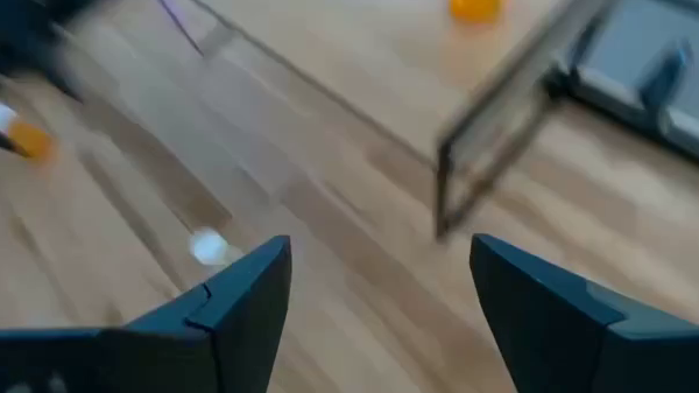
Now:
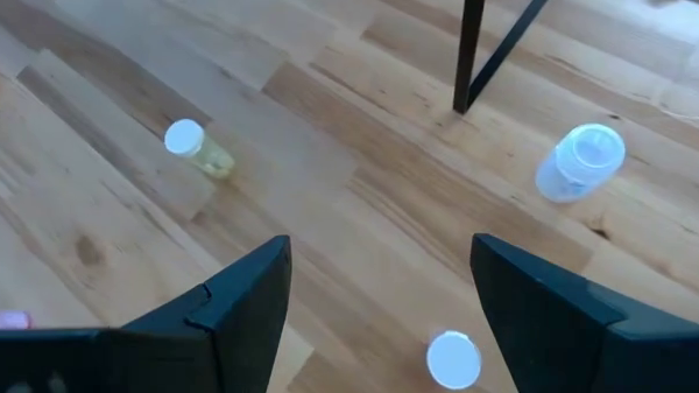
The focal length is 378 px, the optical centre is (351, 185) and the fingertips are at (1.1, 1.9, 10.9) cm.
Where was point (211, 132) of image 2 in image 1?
[230, 228]
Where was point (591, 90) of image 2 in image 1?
[551, 234]
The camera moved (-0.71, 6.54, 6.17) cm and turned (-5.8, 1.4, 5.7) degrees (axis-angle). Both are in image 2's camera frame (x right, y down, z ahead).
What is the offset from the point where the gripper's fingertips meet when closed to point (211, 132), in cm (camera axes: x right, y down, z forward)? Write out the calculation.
In image 1: (230, 228)
Lens distortion: small
Without the rotation = (230, 228) rotated by (5.8, -1.4, -5.7) degrees = (224, 202)
Disparity in y = 202 - 132 = 70 px
Pixels from centre = 202 - 185 = 17 px
Depth = (focal length · move down - pixels from centre · move ahead) / disparity = (378 · 6.54 - 17 · 6.17) / 70 = (2472.12 - 104.89) / 70 = 2367.23 / 70 = 33.8 cm
Right of the camera = (x - centre x) · depth / focal length = (211 - 351) · 33.8 / 378 = -12.5 cm
Down from the camera = (y - centre y) · depth / focal length = (132 - 185) · 33.8 / 378 = -4.7 cm
Offset = (right, down, depth) - fingertips = (-12.5, -4.7, 33.8) - (1.1, 1.9, 10.9) = (-13.6, -6.6, 22.9) cm
Between the fingers? no
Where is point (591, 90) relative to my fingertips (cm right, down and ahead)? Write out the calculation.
In image 1: (551, 234)
Lens distortion: small
Without the rotation = (551, 234) rotated by (5.8, -1.4, -5.7) degrees = (540, 176)
Disparity in y = 176 - 90 = 86 px
Pixels from centre = 176 - 185 = -9 px
Depth = (focal length · move down - pixels from centre · move ahead) / disparity = (378 · 6.54 - (-9) · 6.17) / 86 = (2472.12 - (-55.53)) / 86 = 2527.65 / 86 = 29.4 cm
Right of the camera ≈ 18.8 cm
Down from the camera ≈ -7.5 cm
Offset = (right, down, depth) - fingertips = (18.8, -7.5, 29.4) - (1.1, 1.9, 10.9) = (17.7, -9.4, 18.5) cm
Between the fingers? no
